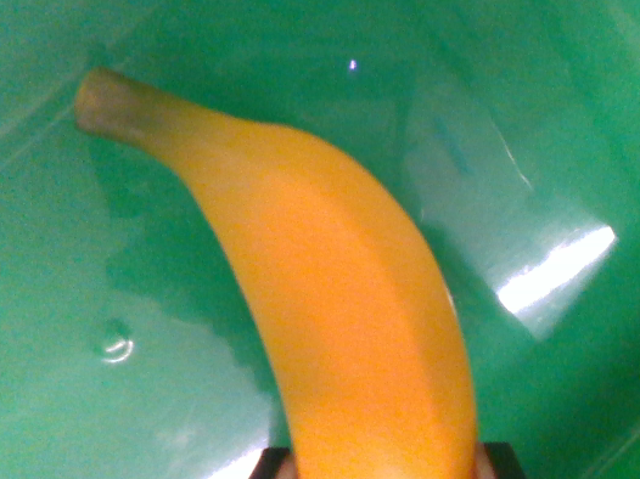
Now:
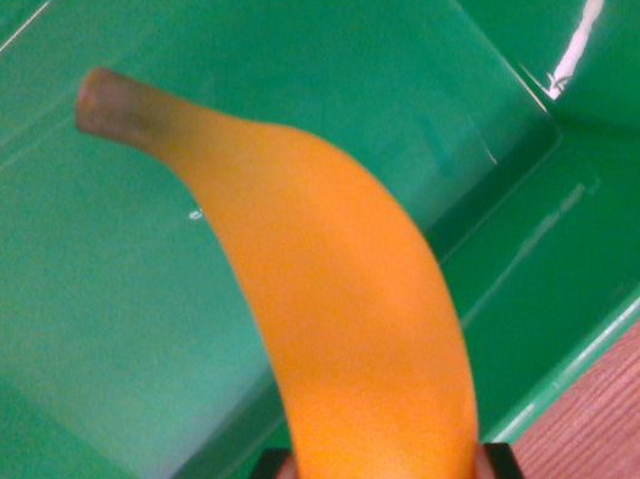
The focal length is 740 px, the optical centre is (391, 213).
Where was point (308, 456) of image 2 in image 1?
moved
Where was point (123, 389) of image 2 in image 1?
out of view
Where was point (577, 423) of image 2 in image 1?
out of view
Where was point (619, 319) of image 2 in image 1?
out of view
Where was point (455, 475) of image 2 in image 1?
moved
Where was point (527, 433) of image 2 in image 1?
out of view
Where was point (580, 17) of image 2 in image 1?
out of view
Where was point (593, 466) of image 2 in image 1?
out of view
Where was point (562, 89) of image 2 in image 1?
out of view
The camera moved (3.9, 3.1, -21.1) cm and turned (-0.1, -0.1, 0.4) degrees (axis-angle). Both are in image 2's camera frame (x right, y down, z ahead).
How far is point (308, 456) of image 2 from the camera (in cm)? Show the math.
Same point in image 1: it moved, so can't triangulate
Depth ≈ 12.7 cm
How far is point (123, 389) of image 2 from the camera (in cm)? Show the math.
Same point in image 1: out of view, so can't triangulate
Depth ≈ 39.2 cm
